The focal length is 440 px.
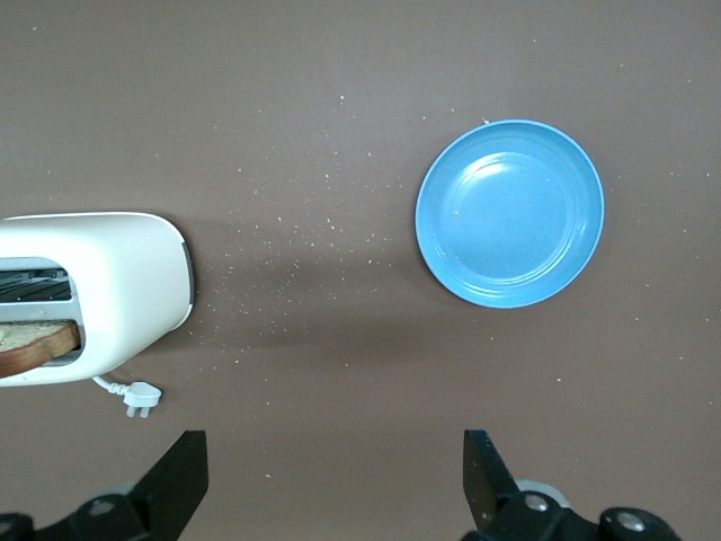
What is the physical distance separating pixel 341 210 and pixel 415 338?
6.77 inches

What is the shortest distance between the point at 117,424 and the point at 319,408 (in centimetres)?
25.2

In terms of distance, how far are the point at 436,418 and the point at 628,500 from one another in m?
0.280

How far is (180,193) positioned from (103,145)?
9.5 centimetres

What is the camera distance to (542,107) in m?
0.462

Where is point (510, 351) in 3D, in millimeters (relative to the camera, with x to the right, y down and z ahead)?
(174, 90, 518)

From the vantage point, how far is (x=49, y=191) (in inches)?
18.82

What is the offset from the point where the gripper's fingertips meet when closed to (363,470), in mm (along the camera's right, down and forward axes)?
(9, 185, 386)

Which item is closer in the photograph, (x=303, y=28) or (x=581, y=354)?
(x=303, y=28)

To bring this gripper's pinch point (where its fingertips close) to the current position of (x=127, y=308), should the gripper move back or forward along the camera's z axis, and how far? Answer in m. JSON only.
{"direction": "forward", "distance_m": 0.192}

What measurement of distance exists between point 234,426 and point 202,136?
1.127 ft

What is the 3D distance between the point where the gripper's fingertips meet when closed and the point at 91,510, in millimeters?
83

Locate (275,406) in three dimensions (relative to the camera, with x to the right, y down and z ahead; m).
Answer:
(-0.109, 0.160, 0.532)

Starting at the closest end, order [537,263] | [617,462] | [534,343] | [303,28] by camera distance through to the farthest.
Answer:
[303,28] < [537,263] < [534,343] < [617,462]

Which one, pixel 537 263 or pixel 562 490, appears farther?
pixel 562 490

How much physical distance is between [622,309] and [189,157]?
0.521m

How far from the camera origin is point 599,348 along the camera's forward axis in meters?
0.518

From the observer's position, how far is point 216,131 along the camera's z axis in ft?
1.527

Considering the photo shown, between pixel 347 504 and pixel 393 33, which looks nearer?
pixel 393 33

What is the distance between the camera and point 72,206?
0.482 metres

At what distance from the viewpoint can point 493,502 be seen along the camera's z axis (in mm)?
114

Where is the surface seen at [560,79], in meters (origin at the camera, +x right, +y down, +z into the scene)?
(0.206, -0.206, 0.456)

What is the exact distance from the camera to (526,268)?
0.487m

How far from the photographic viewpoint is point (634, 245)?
0.492m

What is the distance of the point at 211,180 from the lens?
1.562ft

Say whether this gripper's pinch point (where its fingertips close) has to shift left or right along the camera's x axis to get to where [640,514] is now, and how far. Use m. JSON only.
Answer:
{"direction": "right", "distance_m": 0.071}

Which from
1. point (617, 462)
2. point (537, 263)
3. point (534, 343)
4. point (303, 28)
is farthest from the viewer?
point (617, 462)
